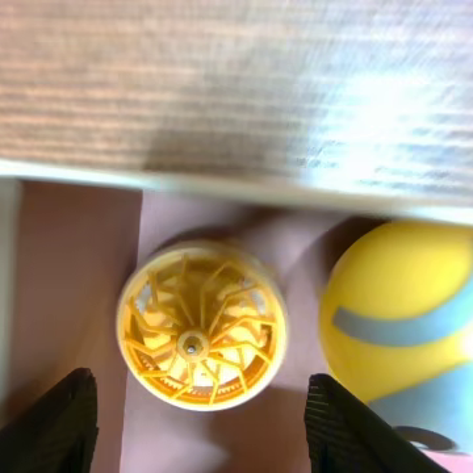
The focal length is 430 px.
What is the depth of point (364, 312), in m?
0.102
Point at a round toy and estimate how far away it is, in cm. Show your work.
Position in the image: (200, 308)
Edges: (117, 325), (285, 325)
Apparent size = 285 − 117 = 168 px
Physical size ≈ 4.9 cm
Distance = focal length × physical size / apparent size = 430 × 4.9 / 168 = 12.5 cm
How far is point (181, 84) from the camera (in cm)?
14.4
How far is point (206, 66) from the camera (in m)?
0.142
